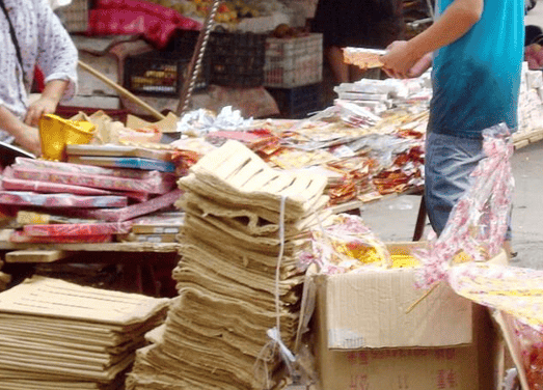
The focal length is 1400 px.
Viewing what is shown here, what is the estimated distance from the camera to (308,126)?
5704 mm

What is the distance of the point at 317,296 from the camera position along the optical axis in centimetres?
413

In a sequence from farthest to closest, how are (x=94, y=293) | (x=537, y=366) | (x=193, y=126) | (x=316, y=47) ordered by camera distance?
1. (x=316, y=47)
2. (x=193, y=126)
3. (x=94, y=293)
4. (x=537, y=366)

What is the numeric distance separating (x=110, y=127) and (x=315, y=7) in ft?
22.0

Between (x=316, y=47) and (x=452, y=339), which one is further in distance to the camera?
(x=316, y=47)

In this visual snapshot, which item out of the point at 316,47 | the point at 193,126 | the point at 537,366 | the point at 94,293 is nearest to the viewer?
the point at 537,366

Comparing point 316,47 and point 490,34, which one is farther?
point 316,47

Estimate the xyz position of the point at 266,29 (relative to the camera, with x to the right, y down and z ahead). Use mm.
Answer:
(-40, -1269, 10746)

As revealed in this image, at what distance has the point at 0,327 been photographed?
4.44m

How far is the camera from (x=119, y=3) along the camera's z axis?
9.91 metres

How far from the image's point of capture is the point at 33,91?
813 centimetres

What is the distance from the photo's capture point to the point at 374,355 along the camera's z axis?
3973 mm

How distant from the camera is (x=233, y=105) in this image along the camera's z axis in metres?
10.2

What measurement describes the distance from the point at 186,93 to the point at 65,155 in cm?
241

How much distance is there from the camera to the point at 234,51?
10.2 meters

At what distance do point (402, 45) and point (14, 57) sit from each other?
154 centimetres

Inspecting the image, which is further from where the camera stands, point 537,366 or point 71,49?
point 71,49

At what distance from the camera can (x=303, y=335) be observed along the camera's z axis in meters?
4.29

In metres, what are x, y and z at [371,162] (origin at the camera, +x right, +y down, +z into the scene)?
(0.38, -0.13, 5.36)

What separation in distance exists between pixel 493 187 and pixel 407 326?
21.7 inches

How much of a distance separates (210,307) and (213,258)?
0.49ft

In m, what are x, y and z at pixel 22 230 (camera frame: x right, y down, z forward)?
(-0.84, 0.12, 4.76)

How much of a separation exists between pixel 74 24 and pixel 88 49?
0.20 meters
